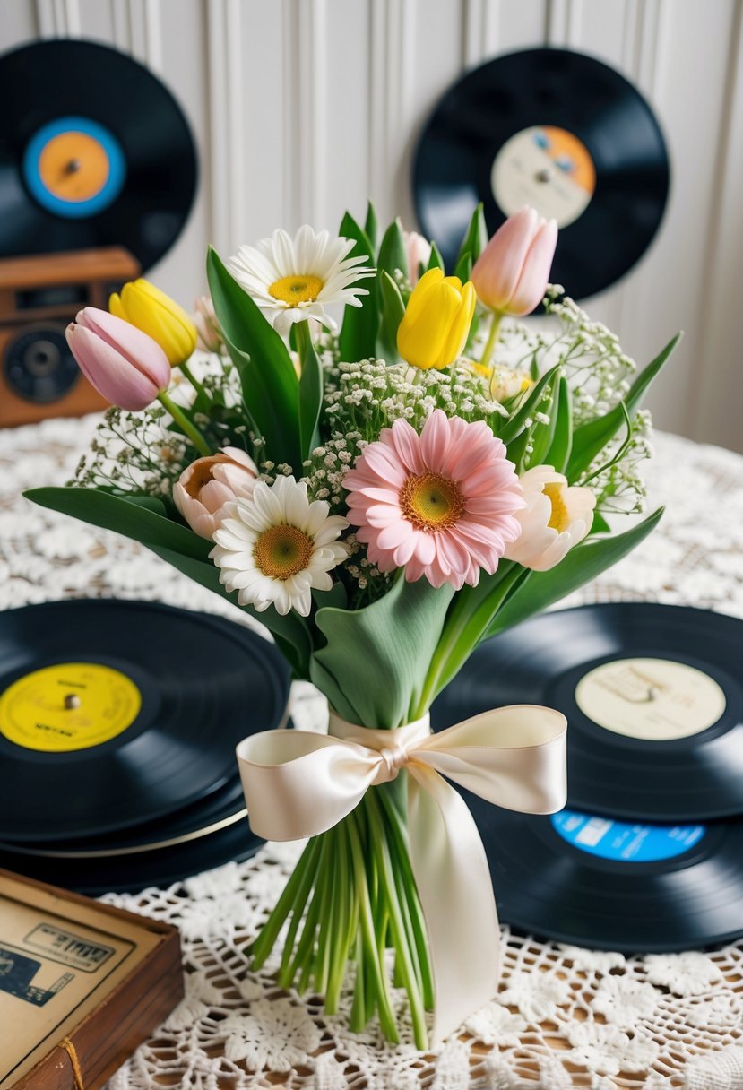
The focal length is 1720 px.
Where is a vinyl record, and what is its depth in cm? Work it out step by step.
Location: (546, 162)
Endpoints: (426, 124), (663, 202)
Size in pixels = √((663 − 426)² + (202 − 124)²) = 250 px
Real size ≈ 34.7 cm
Distance from the camera = focal length × real size / size in pixels = 1720 × 34.7 / 250 = 238.7 cm
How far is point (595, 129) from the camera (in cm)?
237.6
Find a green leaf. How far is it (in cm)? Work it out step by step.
Location: (257, 365)
Endpoints: (213, 250), (298, 470)
Size in pixels = √((298 − 213)² + (470 − 250)²) = 236 px
Real size ≈ 10.8 cm
Distance from the camera = focal length × real size / size in pixels = 1720 × 10.8 / 236 = 78.7 cm
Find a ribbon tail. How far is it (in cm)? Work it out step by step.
Location: (453, 899)
Endpoints: (431, 768), (470, 1013)
Size in pixels = √((470 − 431)² + (1013 − 768)²) = 248 px
Real size ≈ 11.5 cm
Distance from the camera = focal length × real size / size in pixels = 1720 × 11.5 / 248 = 79.8 cm
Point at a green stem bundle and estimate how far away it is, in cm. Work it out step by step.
Location: (354, 918)
Endpoints: (360, 1029), (367, 791)
Size in pixels = √((367 − 360)² + (1029 − 791)²) = 238 px
Real size ≈ 11.4 cm
Distance from the camera = focal length × real size / size in pixels = 1720 × 11.4 / 238 = 82.4 cm
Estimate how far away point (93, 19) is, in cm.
218.5
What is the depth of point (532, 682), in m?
1.039
